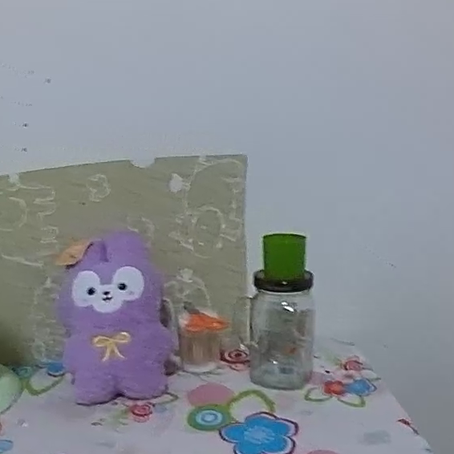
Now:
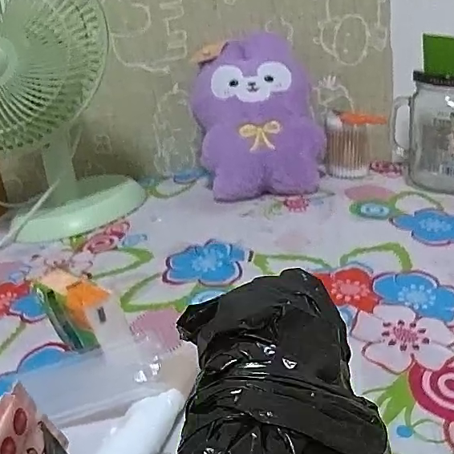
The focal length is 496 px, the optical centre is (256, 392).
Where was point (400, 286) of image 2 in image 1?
out of view
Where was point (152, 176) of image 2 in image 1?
[29, 364]
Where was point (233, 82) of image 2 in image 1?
[90, 290]
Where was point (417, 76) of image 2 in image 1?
[257, 280]
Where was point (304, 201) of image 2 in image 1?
[149, 408]
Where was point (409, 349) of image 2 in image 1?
out of view
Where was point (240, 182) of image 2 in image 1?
[94, 390]
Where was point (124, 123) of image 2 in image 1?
[5, 313]
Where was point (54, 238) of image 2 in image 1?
out of view
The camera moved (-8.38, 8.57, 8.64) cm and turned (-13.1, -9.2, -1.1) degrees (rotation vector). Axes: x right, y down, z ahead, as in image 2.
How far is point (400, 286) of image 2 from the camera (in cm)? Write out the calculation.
In image 1: out of view, so can't triangulate
Estimated depth ≈ 35.3 cm
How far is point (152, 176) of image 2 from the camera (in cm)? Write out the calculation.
In image 1: (29, 364)
Lens distortion: too large to triangulate
Estimated depth ≈ 62.9 cm
